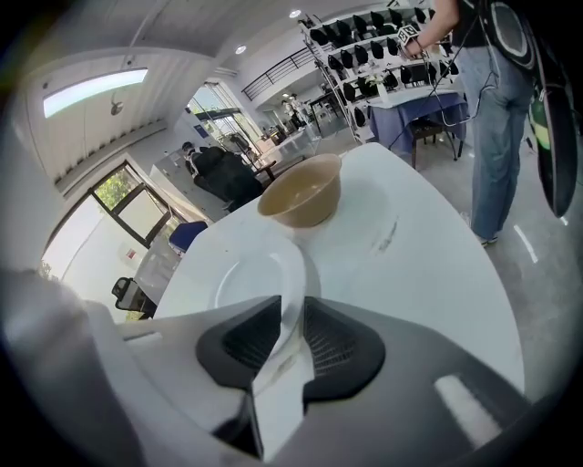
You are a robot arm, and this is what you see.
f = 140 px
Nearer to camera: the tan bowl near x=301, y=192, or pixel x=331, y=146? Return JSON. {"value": "tan bowl near x=301, y=192"}
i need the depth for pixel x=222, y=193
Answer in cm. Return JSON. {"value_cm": 122.9}
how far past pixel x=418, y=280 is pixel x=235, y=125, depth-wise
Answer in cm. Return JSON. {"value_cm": 440.7}
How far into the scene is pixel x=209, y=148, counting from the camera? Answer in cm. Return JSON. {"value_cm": 114.2}
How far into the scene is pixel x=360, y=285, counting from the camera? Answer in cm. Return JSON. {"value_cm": 9.6}
